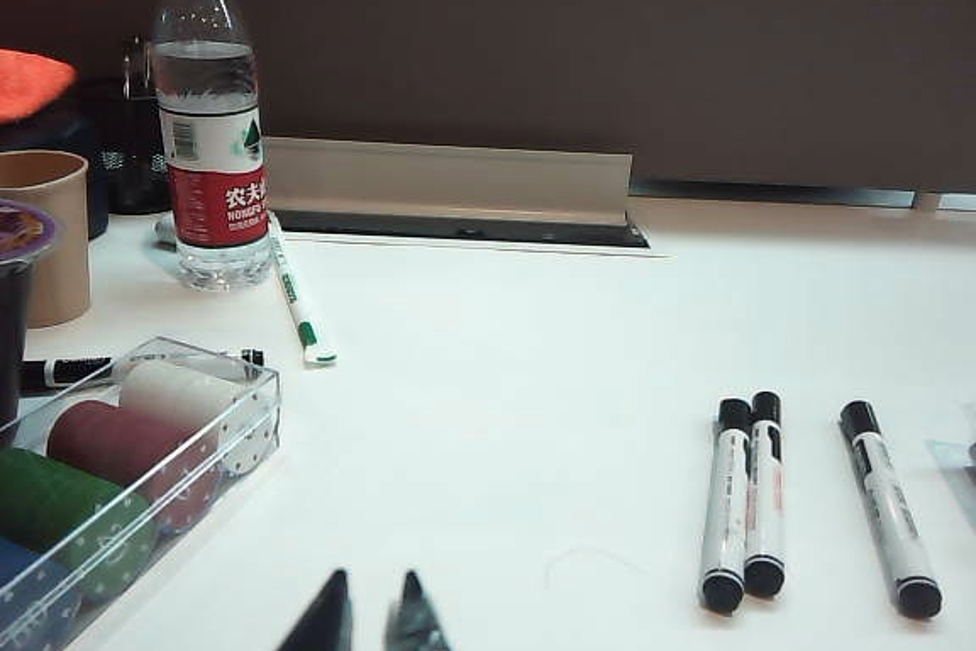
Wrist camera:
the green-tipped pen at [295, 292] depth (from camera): 524 mm
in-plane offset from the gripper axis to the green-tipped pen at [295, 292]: left by 99 mm / down by 174 mm
